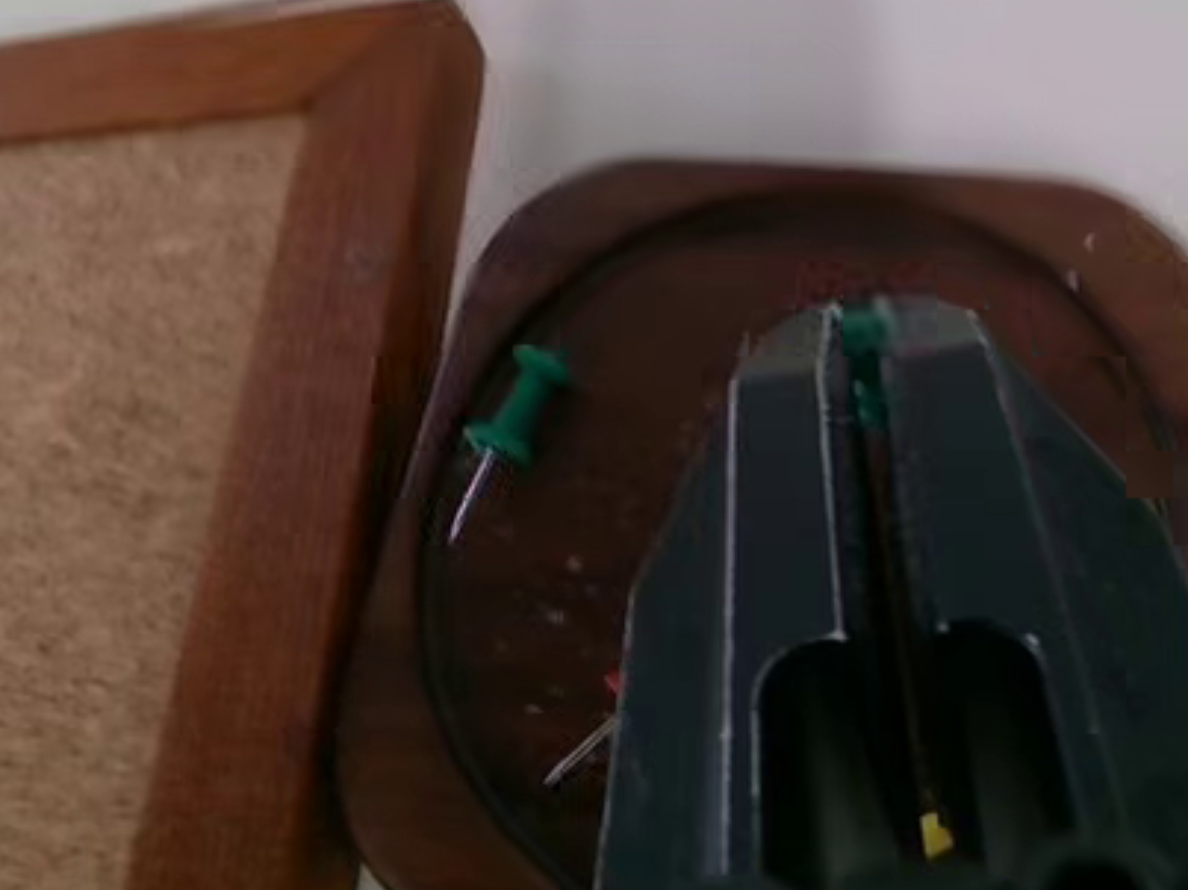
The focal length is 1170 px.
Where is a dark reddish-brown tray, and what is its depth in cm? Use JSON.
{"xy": [647, 266], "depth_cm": 13.3}
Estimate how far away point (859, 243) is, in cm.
13.0
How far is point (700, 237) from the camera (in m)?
0.134
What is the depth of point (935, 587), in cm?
6.3
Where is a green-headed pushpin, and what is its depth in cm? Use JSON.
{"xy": [502, 434], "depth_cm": 12.5}
